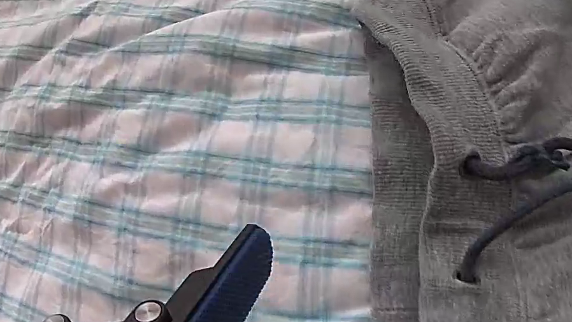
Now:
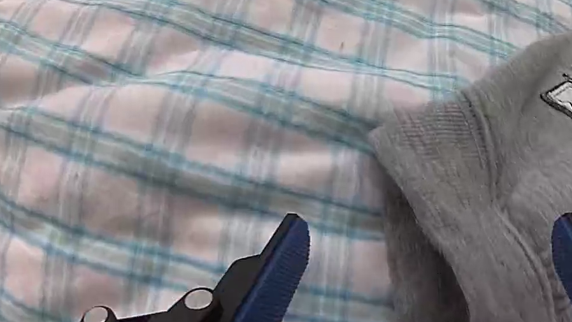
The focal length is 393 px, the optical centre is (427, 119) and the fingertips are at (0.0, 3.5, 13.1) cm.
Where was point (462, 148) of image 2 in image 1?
[406, 1]
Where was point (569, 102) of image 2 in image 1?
out of view
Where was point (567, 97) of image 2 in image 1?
out of view
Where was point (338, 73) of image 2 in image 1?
out of view
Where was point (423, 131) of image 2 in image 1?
out of view
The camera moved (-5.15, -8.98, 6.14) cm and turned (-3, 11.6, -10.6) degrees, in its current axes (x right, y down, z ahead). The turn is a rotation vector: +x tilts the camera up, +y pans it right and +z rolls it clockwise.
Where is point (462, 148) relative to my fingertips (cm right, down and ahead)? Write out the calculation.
Match in image 1: (406, 1)
Lens distortion: small
With the camera's turn undone = (406, 1) rotated by (3, -11.6, 10.6) degrees = (349, -35)
Parallax in y = -35 - 148 = -183 px
Pixels from centre = -35 - 119 = -154 px
Depth = (focal length * move down - pixels from centre * move ahead) / parallax = (393 * (-8.98) - (-154) * 6.14) / (-183) = (-3529.14 - (-945.56)) / (-183) = -2583.58 / (-183) = 14.1 cm
Right of the camera = (x - centre x) * depth / focal length = (462 - 427) * 14.1 / 393 = 1.3 cm
Down from the camera = (y - centre y) * depth / focal length = (148 - 119) * 14.1 / 393 = 1.0 cm
From the fingertips = (right, down, depth) - fingertips = (1.3, 1.0, 14.1) - (0.0, 3.5, 13.1) = (1.3, -2.5, 1.0) cm
Between the fingers? no
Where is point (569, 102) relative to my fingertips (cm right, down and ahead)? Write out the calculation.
Match in image 1: out of view, so can't triangulate
Depth ~ 17.6 cm
Right of the camera ~ 6.7 cm
Down from the camera ~ -0.8 cm
From the fingertips = (right, down, depth) - fingertips = (6.7, -0.8, 17.6) - (0.0, 3.5, 13.1) = (6.7, -4.3, 4.5) cm
Between the fingers? no
